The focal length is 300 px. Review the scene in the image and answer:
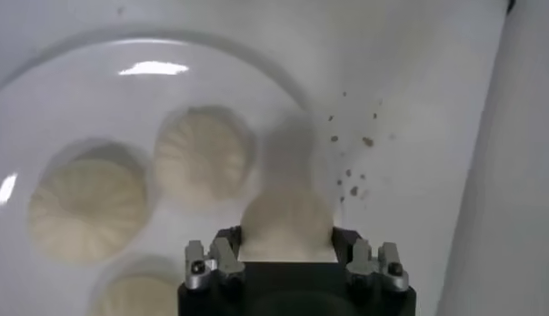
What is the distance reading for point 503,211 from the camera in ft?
1.116

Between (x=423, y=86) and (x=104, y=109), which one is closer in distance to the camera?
(x=104, y=109)

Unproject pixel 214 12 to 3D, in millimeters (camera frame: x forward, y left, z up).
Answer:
(290, 58, 141)

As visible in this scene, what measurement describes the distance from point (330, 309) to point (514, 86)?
394mm

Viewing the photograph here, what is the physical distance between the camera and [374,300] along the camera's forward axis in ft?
0.461

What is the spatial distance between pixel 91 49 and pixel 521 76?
47.5cm

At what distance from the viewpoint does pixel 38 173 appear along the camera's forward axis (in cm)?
24.1

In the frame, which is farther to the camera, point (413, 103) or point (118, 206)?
point (413, 103)

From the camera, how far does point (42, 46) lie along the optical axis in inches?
9.72

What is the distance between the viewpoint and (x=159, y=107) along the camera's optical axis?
268mm

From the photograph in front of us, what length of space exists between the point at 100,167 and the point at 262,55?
184 mm

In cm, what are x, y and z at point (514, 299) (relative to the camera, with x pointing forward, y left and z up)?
(30.4, -24.7, -14.6)

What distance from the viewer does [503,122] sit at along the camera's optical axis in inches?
14.53

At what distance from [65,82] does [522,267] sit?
46.3cm

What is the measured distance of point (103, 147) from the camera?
0.845 feet

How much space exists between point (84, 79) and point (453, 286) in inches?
17.95

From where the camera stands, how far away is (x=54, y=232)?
0.736 feet

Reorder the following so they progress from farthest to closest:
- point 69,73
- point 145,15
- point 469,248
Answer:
point 469,248, point 145,15, point 69,73

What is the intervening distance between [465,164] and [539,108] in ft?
0.314

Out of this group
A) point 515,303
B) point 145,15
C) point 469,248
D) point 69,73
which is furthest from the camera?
point 469,248

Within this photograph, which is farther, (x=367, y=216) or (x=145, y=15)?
(x=367, y=216)

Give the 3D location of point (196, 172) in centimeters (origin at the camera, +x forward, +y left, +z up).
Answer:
(28.3, 7.4, -1.4)

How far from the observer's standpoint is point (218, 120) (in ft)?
0.937
